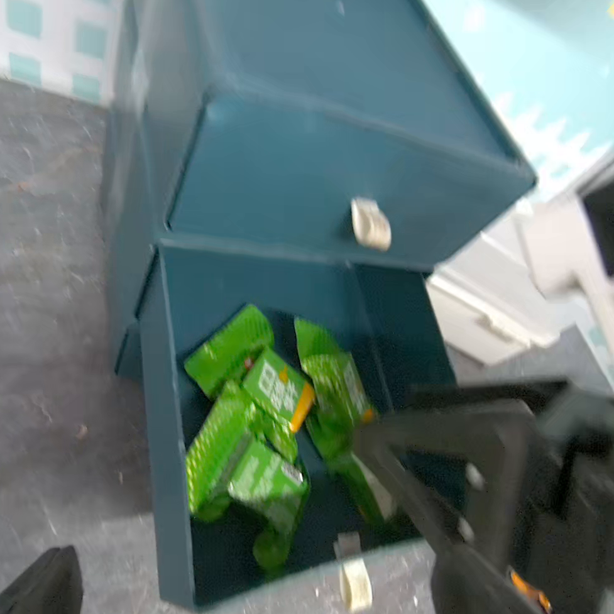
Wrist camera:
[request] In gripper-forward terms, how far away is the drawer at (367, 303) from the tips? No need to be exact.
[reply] About 24 cm, forward only.
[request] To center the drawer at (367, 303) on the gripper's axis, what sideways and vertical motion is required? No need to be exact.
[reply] It's 9 cm right and 4 cm down in the gripper's frame.
